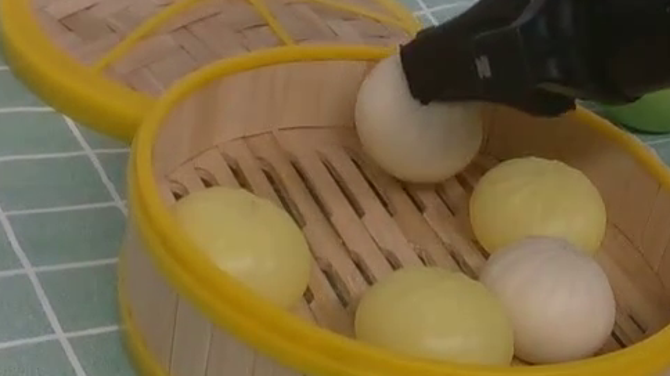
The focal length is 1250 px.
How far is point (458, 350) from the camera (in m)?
0.41
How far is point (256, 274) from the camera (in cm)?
41.6
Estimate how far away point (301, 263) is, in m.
0.44
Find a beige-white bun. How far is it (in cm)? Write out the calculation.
Position in the image: (413, 119)
Edges: (359, 93), (471, 162)
Span in pixels = √((471 − 359)² + (162 − 93)²) = 132 px
True span ≈ 5.5 cm
Depth = focal length × true span / span in pixels = 1250 × 5.5 / 132 = 52.1 cm
